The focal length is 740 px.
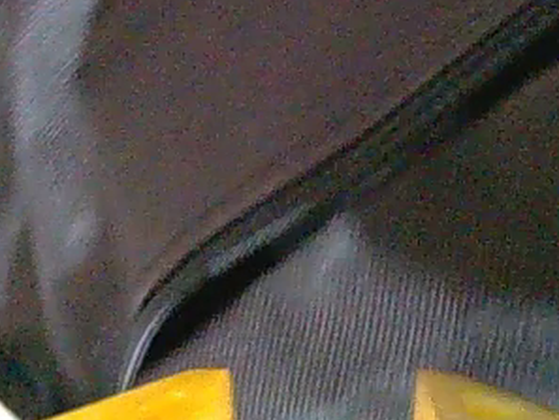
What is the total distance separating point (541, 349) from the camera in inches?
4.08

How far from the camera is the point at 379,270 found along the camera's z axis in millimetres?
114

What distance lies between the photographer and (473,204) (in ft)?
0.347

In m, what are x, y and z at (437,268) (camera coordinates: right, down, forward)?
(0.023, 0.008, 0.110)

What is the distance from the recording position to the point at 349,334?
119 mm

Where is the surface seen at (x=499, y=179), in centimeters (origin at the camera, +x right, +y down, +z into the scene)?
(3.1, -0.4, 10.3)

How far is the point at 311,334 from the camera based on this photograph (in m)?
0.122

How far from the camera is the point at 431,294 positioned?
0.111 m

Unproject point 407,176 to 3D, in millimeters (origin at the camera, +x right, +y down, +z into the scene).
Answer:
(19, -5, 109)

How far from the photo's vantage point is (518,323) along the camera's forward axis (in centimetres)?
10.5

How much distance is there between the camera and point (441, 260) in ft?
0.359

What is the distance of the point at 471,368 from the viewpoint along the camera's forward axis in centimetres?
10.9
